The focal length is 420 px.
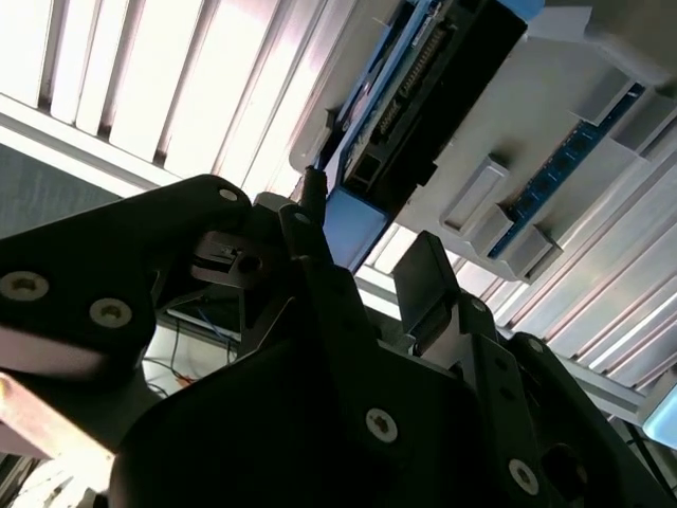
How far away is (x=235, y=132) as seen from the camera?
28.7cm

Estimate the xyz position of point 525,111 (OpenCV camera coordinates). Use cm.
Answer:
(12.0, -8.9, 26.6)

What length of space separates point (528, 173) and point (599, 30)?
0.550 feet

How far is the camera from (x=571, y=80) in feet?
0.843

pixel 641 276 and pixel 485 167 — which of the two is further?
pixel 641 276

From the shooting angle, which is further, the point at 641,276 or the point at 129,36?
the point at 641,276

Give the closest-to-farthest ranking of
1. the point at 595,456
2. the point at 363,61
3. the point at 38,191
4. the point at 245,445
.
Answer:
the point at 245,445 < the point at 595,456 < the point at 363,61 < the point at 38,191

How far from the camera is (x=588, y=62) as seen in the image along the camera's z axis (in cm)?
25.2

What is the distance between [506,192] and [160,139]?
0.246 meters

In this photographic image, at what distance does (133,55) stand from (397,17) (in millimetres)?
165

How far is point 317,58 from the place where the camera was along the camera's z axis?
26.2 centimetres

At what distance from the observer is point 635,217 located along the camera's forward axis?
311 mm

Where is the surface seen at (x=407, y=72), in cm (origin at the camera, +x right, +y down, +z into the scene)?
(2.1, -5.4, 12.6)

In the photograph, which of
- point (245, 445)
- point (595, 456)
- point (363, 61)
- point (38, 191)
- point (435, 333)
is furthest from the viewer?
point (38, 191)

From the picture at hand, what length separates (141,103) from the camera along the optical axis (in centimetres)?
27.8

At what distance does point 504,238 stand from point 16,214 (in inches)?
58.40

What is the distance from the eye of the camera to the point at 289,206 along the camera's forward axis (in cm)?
11.9

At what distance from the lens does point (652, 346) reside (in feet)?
1.240

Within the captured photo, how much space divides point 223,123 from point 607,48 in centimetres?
22.5

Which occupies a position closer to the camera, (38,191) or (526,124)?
(526,124)

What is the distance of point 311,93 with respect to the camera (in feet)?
0.891

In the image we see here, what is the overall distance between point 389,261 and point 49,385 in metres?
0.288

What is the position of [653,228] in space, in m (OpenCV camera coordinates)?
(0.241, -0.017, 0.316)
